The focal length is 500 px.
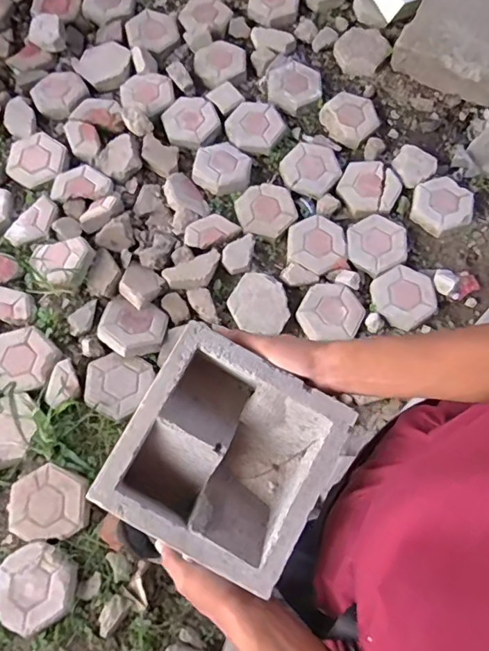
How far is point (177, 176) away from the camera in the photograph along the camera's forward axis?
175.1cm

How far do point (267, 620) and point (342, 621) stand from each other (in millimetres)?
68

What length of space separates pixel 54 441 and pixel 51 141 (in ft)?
3.43

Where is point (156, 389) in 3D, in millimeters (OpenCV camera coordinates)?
(-87, 63, 496)

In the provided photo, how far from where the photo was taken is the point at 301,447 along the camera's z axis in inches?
20.75

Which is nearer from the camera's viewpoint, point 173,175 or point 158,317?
point 158,317

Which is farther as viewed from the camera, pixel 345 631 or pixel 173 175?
pixel 173 175

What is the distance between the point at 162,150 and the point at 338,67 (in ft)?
2.61

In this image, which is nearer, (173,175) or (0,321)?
(0,321)

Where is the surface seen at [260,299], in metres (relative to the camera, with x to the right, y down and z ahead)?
(0.050, -0.084, 1.612)

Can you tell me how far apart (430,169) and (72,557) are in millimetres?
1692

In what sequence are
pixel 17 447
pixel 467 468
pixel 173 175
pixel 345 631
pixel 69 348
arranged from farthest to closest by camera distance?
pixel 173 175 → pixel 69 348 → pixel 17 447 → pixel 345 631 → pixel 467 468

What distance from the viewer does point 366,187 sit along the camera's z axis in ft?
5.84

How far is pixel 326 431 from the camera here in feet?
1.68

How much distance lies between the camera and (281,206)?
5.661ft

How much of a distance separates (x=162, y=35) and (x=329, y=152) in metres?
0.79

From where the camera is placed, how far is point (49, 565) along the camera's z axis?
4.179ft

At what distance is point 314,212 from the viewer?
1.76 metres

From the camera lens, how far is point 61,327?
5.114 ft

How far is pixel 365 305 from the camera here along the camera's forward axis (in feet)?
5.44

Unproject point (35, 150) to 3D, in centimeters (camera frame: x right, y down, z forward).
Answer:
(-73.6, -61.6, 175.5)

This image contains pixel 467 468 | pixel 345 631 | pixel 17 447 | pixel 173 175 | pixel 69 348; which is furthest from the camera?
pixel 173 175

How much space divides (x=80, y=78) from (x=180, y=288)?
0.94 meters
